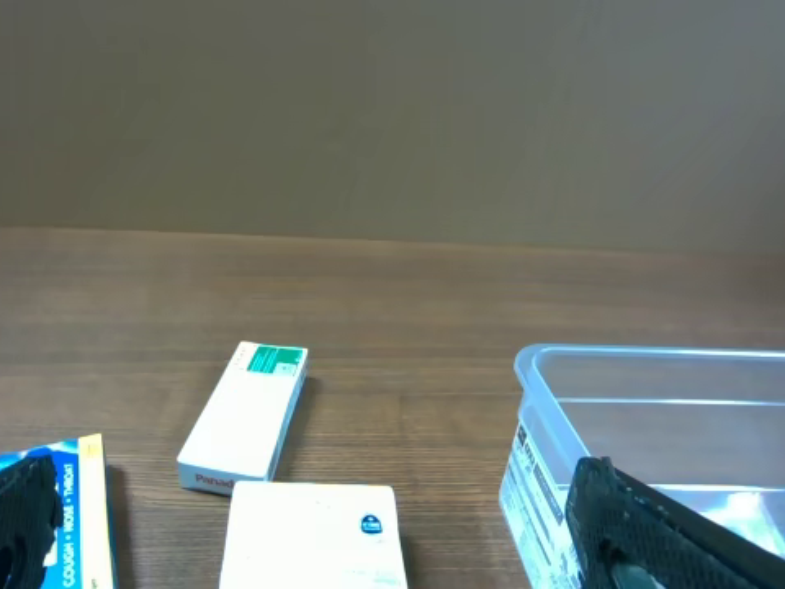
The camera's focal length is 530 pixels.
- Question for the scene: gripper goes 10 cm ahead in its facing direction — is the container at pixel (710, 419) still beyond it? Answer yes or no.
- yes
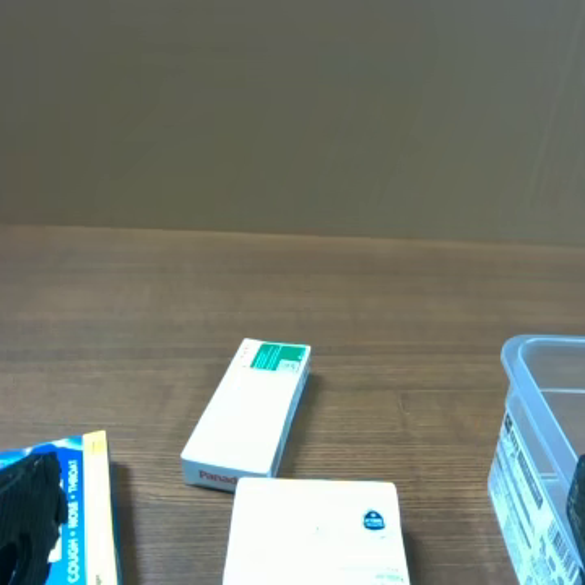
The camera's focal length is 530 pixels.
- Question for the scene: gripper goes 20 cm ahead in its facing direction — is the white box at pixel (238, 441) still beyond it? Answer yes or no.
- no
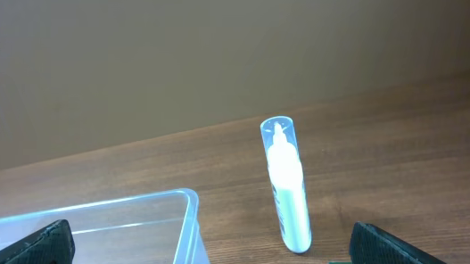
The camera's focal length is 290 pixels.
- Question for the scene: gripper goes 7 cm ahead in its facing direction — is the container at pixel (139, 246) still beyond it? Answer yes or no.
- yes
